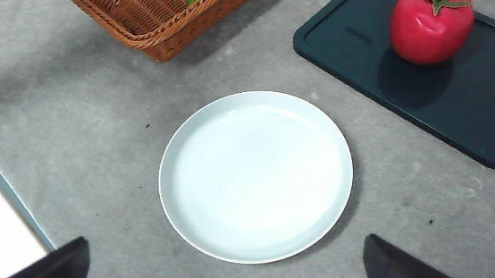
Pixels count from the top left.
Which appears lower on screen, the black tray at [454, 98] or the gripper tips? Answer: the gripper tips
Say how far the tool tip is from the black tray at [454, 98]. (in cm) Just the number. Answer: 36.8
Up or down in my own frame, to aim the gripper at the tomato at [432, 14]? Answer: up
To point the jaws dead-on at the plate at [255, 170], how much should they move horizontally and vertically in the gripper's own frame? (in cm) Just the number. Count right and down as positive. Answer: (3.0, 9.0)
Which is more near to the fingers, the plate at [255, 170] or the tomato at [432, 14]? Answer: plate
